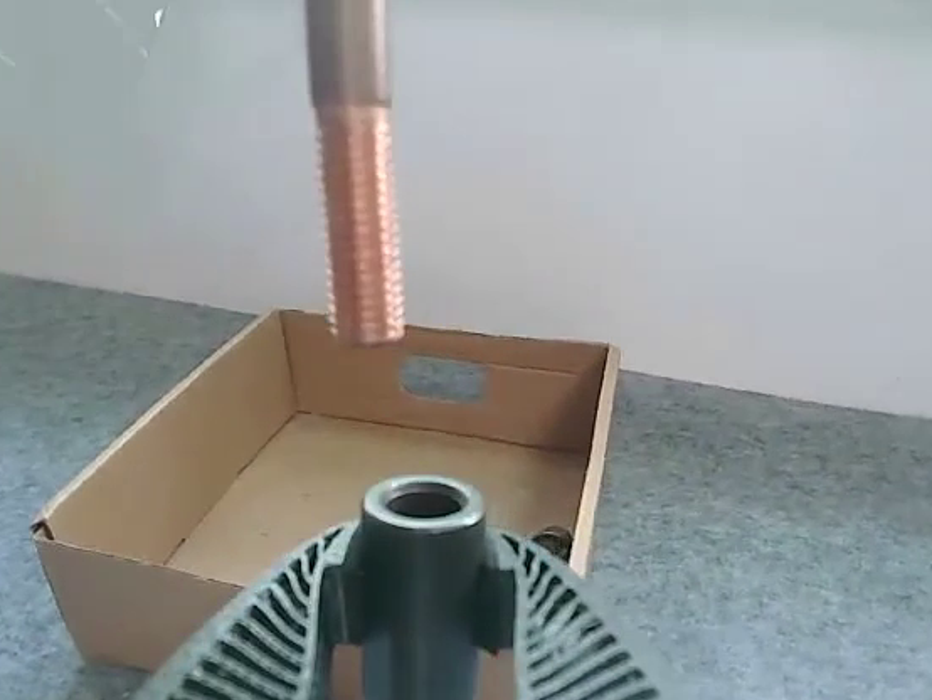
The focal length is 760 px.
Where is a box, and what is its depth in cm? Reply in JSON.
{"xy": [298, 453], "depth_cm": 40.0}
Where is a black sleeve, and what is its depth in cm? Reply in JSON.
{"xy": [418, 581], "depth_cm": 10.9}
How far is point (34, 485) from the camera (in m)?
0.391
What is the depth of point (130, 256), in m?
0.562
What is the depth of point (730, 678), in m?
0.289
